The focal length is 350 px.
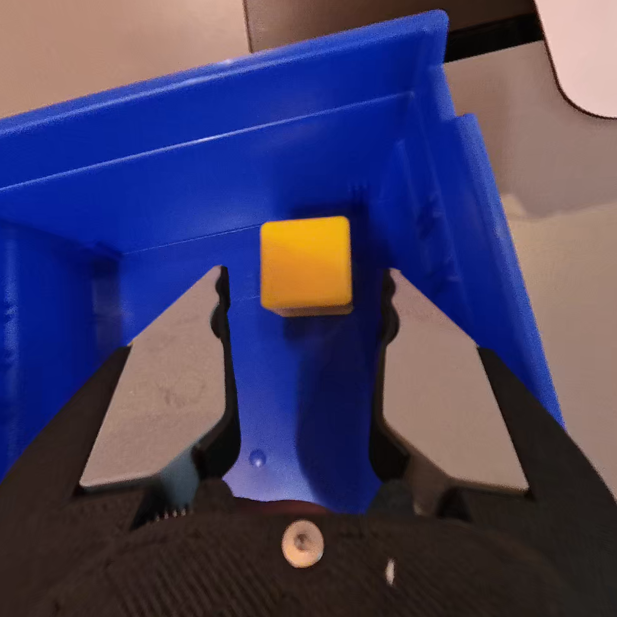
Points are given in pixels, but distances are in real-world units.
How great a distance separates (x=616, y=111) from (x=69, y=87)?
1.131 feet

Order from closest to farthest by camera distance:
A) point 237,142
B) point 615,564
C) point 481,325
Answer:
point 615,564 < point 481,325 < point 237,142

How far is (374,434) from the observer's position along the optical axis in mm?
76

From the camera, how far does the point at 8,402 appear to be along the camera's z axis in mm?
158

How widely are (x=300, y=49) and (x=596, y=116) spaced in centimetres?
18.3

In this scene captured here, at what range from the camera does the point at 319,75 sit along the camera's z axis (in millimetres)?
116

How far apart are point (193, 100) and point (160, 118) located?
1.5cm

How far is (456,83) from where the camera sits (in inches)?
8.11

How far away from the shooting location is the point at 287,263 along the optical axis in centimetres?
15.9

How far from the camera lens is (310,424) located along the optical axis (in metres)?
0.190

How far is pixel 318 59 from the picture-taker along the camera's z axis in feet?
0.360

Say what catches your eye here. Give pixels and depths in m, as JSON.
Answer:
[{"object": "blue bin", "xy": [179, 173], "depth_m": 0.153}, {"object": "yellow cube", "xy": [305, 265], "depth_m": 0.158}]

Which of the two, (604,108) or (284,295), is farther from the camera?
(604,108)

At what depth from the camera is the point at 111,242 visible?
0.663 ft

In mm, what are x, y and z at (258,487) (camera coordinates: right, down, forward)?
(-27, 96, 189)

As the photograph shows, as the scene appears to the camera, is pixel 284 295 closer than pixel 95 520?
No

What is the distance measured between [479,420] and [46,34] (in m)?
0.368

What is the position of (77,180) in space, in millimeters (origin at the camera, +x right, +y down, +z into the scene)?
(-99, -55, 147)
